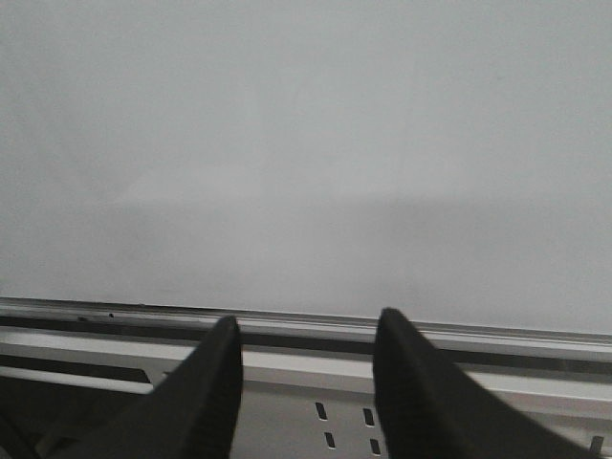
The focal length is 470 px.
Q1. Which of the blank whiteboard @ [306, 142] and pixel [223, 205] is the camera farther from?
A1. pixel [223, 205]

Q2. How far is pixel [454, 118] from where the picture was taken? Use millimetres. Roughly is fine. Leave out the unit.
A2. 220

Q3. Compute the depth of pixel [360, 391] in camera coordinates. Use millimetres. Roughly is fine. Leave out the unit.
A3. 347

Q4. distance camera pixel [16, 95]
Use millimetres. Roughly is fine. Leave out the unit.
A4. 279

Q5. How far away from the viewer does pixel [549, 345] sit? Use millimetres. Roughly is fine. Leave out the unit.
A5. 273

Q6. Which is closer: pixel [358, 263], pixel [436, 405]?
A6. pixel [436, 405]

